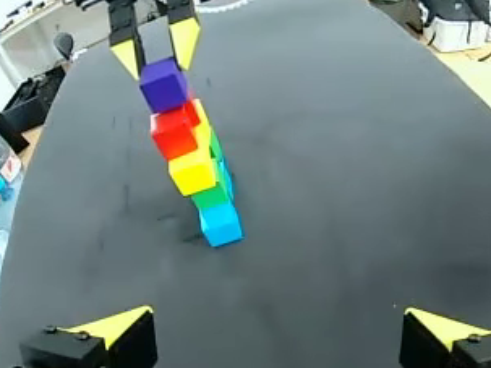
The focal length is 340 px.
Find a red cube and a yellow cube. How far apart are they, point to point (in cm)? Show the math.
Red cube: pixel (172, 125), depth ~ 25.4 cm
Yellow cube: pixel (193, 172), depth ~ 26.7 cm
Offset in the image plane ~ 3.9 cm
Depth offset = 26.7 - 25.4 = 1.3 cm
Straight-line distance = sqrt(offset in the image plane**2 + depth offset**2) = sqrt(3.9**2 + 1.3**2) = 4.1 cm
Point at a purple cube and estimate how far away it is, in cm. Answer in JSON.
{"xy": [161, 83], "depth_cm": 23.8}
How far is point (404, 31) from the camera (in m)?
0.514
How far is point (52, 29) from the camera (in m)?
2.526
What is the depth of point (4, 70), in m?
2.105
